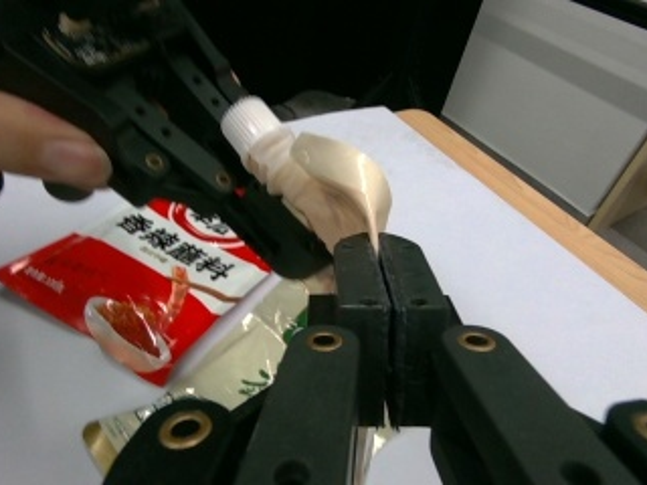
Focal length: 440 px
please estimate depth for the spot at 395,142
approximately 54.6 cm
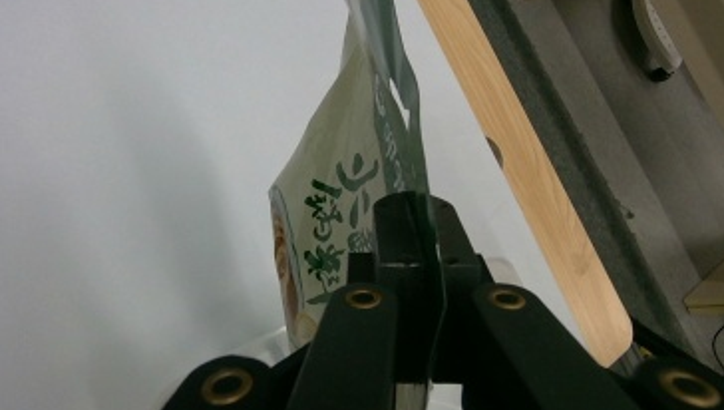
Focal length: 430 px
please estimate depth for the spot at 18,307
approximately 25.8 cm
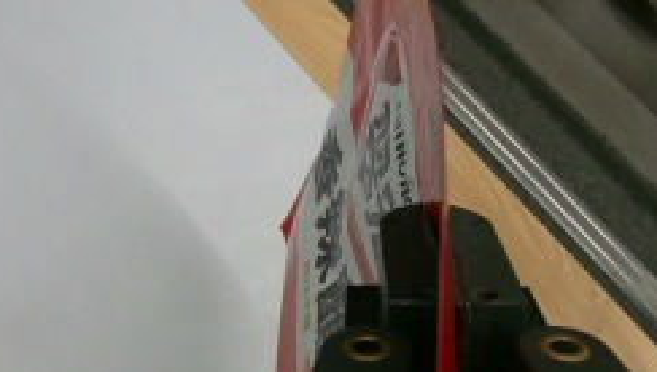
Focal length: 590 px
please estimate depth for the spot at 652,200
approximately 130.6 cm
